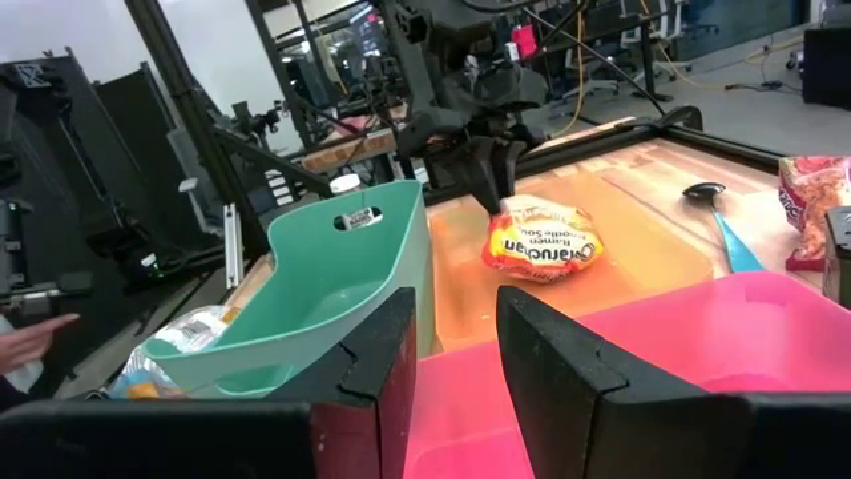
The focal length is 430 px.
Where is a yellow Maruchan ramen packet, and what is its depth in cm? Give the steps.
Location: (545, 245)
Edge pixels: (489, 227), (597, 256)
Apparent span = sqrt((597 - 489)^2 + (256 - 227)^2) = 112 px
Real span ≈ 10.8 cm
Distance from the camera = focal length * real span / apparent span = 430 * 10.8 / 112 = 41.5 cm
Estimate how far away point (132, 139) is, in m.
3.215
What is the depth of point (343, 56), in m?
3.388
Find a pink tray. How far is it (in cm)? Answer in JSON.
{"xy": [746, 333], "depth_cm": 26.4}
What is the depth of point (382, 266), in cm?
49.7
